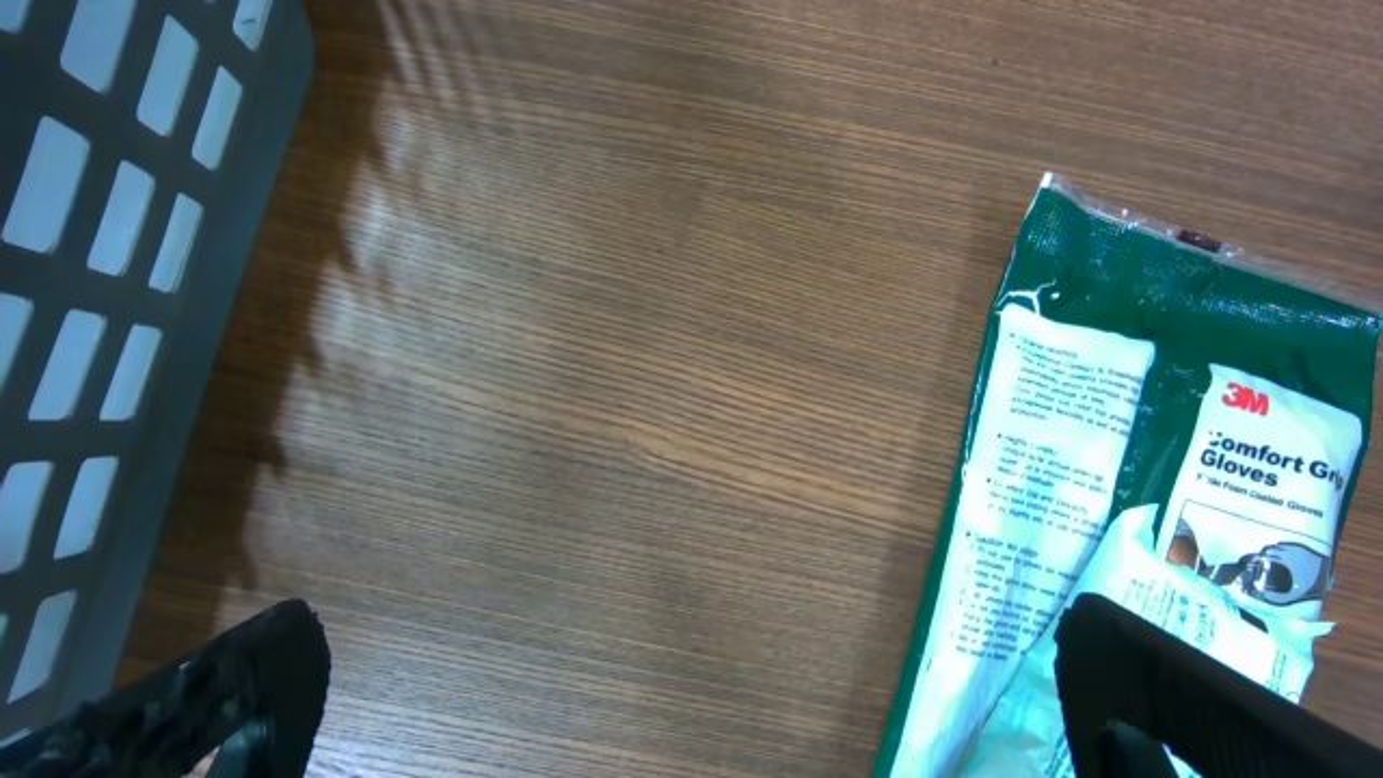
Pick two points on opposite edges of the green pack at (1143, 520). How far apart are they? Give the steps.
True size: about 12.6 cm
Edge pixels: (956, 474), (1329, 567)
Size in pixels = sqrt((1329 - 956)^2 + (567 - 474)^2) = 384 px
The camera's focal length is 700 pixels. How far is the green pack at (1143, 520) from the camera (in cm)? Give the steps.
Depth = focal length * true size / size in pixels = 700 * 12.6 / 384 = 23.0 cm
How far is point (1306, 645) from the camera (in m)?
0.224
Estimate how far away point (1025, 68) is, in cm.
25.1
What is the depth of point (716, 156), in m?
0.246
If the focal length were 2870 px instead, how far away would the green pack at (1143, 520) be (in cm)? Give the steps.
Depth = focal length * true size / size in pixels = 2870 * 12.6 / 384 = 94.2 cm
